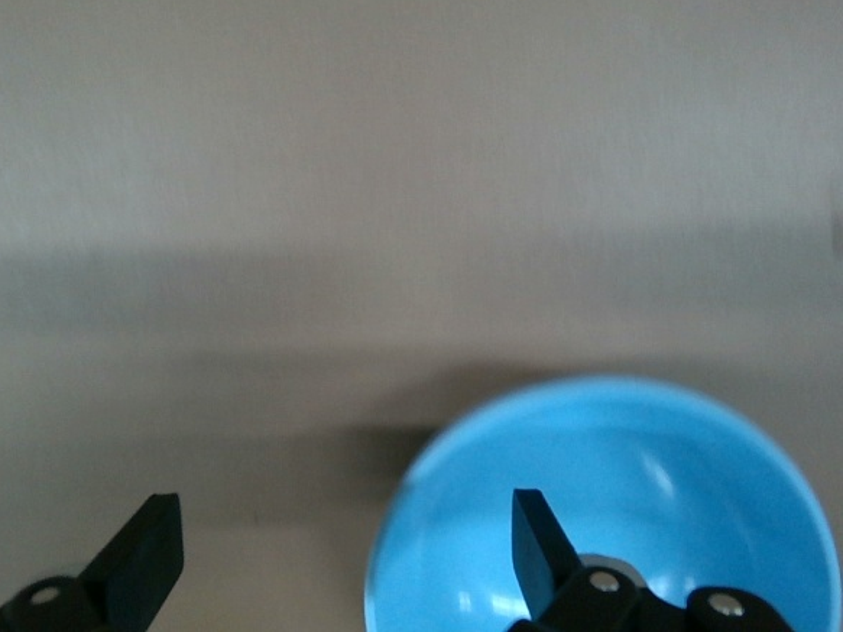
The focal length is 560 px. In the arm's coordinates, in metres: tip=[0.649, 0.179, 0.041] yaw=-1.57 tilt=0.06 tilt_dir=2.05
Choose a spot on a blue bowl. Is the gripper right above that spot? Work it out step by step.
Blue bowl: at (658, 480)
Going straight down, the gripper lands at: (364, 440)
Error right in the picture ~ 0.104 m
Error up in the picture ~ -0.010 m
Picture right, in the arm's axes = (cos(yaw), sin(yaw)) = (cos(-1.57), sin(-1.57)) = (0.001, -1.000)
Picture up, in the arm's axes = (-sin(yaw), cos(yaw)) = (1.000, 0.001)
Move = error right * picture right + error up * picture up = 0.104 * (0.001, -1.000) + (-0.010) * (1.000, 0.001) = (-0.010, -0.104) m
Target = tip + move = (0.649, 0.179) + (-0.010, -0.104) = (0.639, 0.075) m
Length of the move = sqrt((-0.010)**2 + (-0.104)**2) = 0.104 m
Lined up (within 0.02 m)? 0.104 >= 0.02, so no
